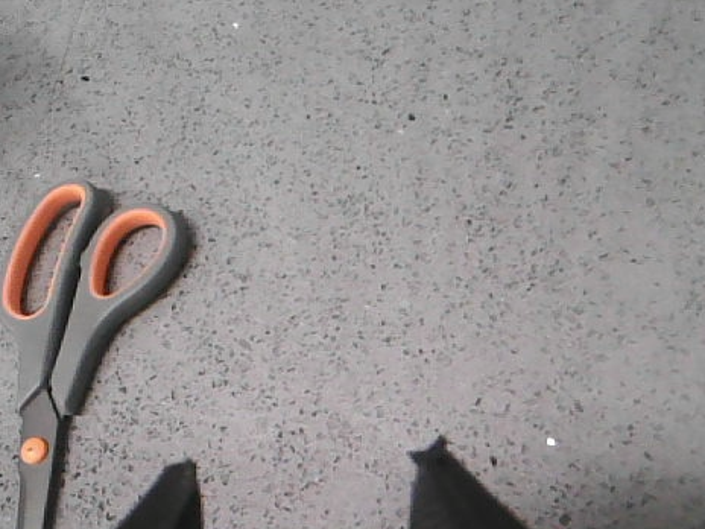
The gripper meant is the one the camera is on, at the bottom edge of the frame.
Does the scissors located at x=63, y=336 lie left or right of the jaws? With the gripper as reference, the scissors located at x=63, y=336 sit to the left.
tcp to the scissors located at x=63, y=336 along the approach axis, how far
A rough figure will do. Along where the gripper points, the separation between its tips and the scissors located at x=63, y=336 is 18 cm.
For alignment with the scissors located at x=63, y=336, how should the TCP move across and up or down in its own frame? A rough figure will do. Aligning the claw with the scissors located at x=63, y=336 in the gripper frame takes 10 cm to the left and 4 cm down.
